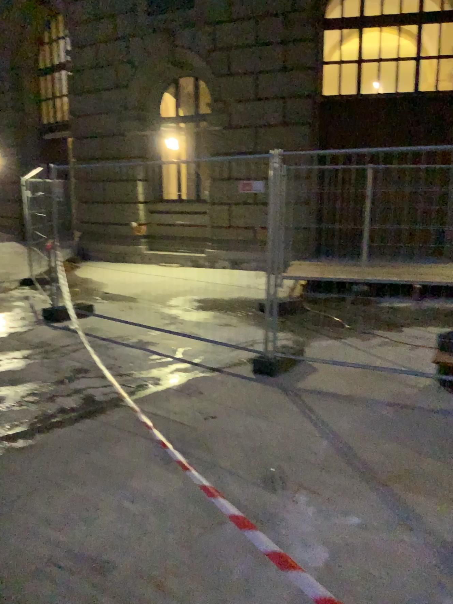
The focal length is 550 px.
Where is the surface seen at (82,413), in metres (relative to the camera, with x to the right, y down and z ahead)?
(-1.05, 0.81, 3.96)

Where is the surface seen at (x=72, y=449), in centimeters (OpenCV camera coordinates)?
(-96, 92, 339)

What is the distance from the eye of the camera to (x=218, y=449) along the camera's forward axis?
343 centimetres

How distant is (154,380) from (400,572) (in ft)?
9.39

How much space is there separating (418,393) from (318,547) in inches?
90.1

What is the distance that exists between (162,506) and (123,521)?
0.23 m

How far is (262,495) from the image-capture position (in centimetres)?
288

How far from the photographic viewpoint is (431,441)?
3557 mm

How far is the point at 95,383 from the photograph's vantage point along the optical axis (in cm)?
462

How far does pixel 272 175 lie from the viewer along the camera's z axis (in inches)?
184

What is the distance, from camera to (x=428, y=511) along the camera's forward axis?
276 centimetres

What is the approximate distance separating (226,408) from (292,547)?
5.72ft

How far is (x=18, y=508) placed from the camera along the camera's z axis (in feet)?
8.95

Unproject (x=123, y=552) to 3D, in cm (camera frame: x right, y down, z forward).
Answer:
(-45, 110, 239)

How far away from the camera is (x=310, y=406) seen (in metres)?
4.17

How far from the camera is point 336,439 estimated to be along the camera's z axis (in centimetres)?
359

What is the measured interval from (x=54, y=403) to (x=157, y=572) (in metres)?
2.17
